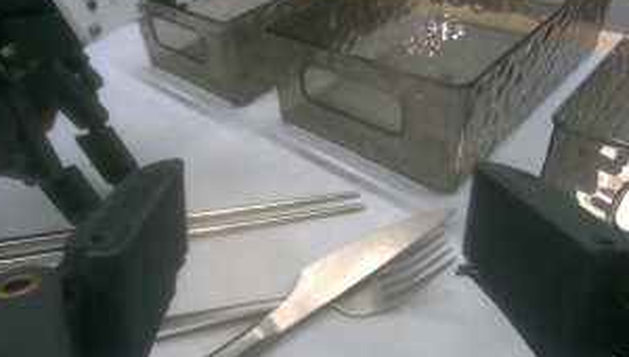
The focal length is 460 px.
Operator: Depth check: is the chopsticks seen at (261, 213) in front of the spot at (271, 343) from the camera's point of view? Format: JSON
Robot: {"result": false}
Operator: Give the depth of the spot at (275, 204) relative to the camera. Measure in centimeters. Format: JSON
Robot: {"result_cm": 29.0}
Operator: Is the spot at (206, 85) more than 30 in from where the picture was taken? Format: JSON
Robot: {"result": false}
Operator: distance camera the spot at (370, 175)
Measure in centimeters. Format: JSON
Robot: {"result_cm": 30.6}
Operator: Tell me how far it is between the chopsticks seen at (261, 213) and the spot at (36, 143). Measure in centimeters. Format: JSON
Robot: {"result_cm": 13.1}
